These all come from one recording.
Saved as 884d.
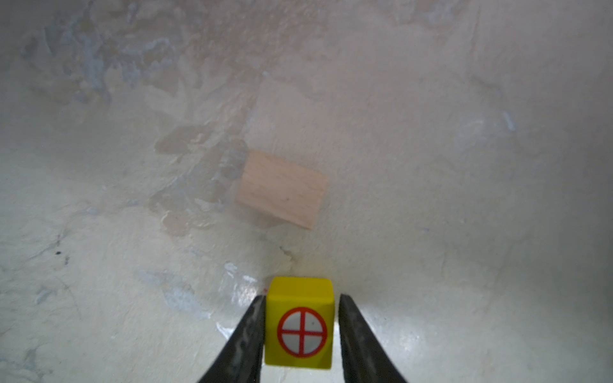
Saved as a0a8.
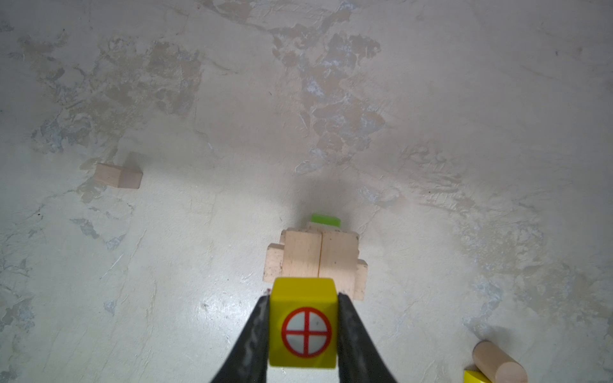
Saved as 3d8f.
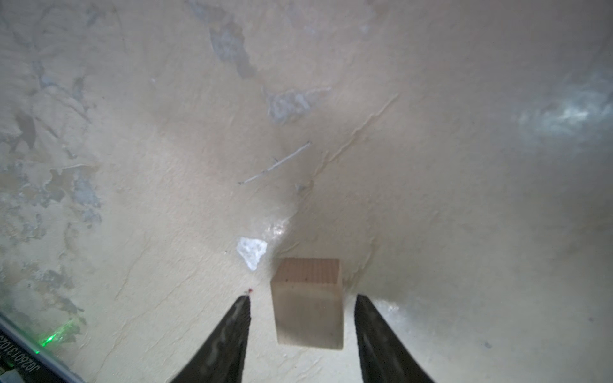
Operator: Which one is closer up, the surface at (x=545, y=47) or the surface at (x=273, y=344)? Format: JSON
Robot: {"estimate": "surface at (x=545, y=47)"}
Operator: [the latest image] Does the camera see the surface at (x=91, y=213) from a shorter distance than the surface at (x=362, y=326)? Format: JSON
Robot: {"estimate": false}
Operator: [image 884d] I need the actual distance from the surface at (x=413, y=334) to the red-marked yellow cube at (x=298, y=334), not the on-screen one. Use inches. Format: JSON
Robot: {"estimate_in": 2.5}
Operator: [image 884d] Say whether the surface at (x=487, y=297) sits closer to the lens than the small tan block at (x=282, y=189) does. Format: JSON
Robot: {"estimate": false}
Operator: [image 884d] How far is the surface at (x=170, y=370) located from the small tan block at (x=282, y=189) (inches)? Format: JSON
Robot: {"estimate_in": 4.6}
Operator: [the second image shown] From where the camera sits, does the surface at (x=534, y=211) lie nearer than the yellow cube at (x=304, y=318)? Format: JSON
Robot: {"estimate": false}
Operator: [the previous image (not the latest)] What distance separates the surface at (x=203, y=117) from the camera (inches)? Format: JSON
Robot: {"estimate_in": 10.3}
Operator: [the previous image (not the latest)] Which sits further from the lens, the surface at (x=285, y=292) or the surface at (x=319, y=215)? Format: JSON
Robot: {"estimate": "surface at (x=319, y=215)"}
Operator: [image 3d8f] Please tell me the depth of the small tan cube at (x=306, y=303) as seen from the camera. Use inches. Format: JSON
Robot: {"estimate_in": 3.7}
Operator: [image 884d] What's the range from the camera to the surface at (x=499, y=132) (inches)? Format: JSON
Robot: {"estimate_in": 4.0}
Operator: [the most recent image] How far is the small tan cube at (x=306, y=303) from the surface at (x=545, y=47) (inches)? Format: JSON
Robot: {"estimate_in": 4.8}
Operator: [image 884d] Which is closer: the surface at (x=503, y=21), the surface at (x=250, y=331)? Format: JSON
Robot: {"estimate": "surface at (x=250, y=331)"}
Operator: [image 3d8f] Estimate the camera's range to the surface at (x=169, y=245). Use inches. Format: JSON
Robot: {"estimate_in": 4.9}
